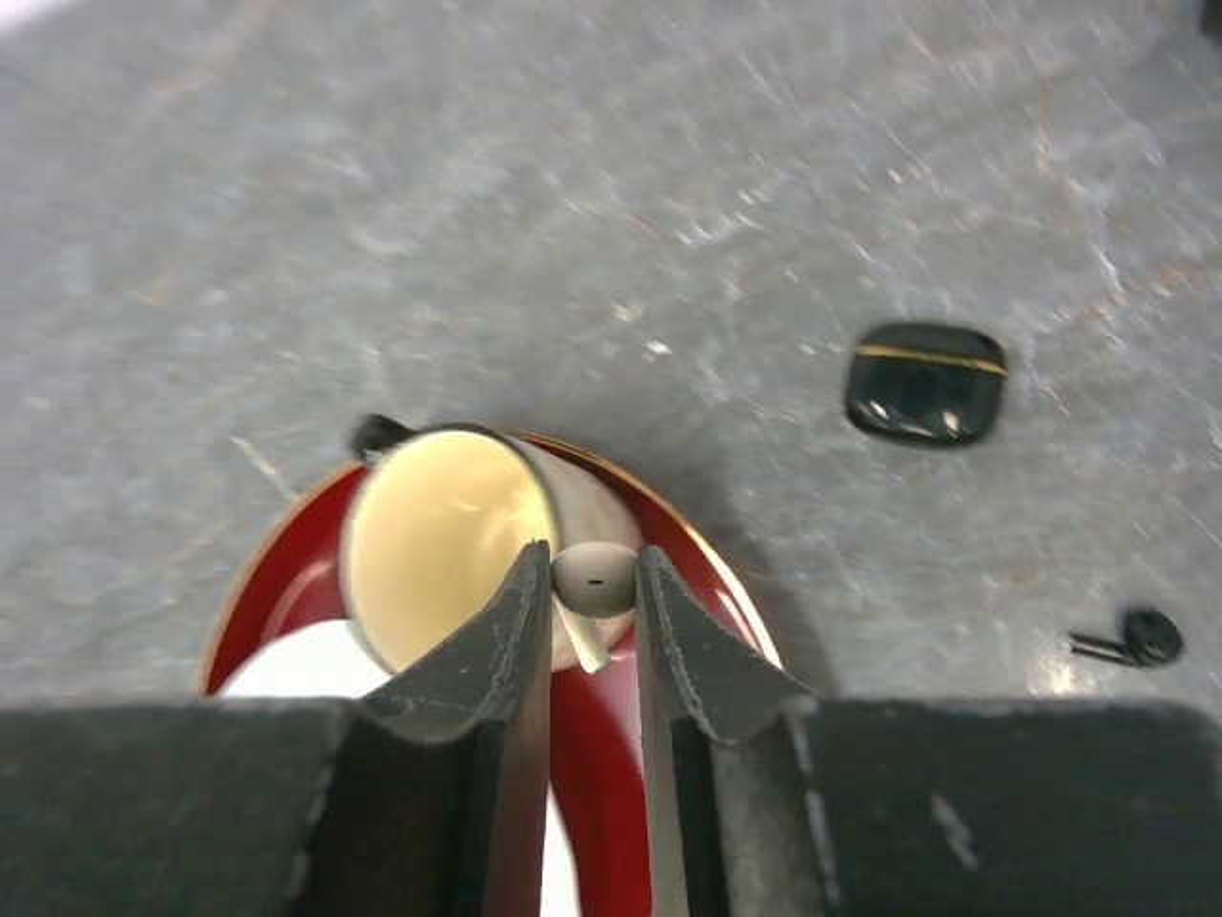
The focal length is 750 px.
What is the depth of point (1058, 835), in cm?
3.0
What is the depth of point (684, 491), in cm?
31.1
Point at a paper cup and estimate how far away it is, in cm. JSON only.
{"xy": [447, 541], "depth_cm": 30.0}
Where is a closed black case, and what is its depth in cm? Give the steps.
Pixel: (925, 383)
Endpoints: (849, 370), (1002, 396)
Span in pixels = √((1002 - 849)² + (396 - 370)²) = 155 px
Real span ≈ 5.1 cm
Depth = focal length × real span / span in pixels = 750 × 5.1 / 155 = 24.7 cm
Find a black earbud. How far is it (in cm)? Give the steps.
Pixel: (1148, 631)
Endpoints: (1126, 608), (1126, 665)
Span in pixels = 665 - 608 = 57 px
Real span ≈ 1.8 cm
Depth = focal length × real span / span in pixels = 750 × 1.8 / 57 = 23.7 cm
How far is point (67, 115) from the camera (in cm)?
55.4
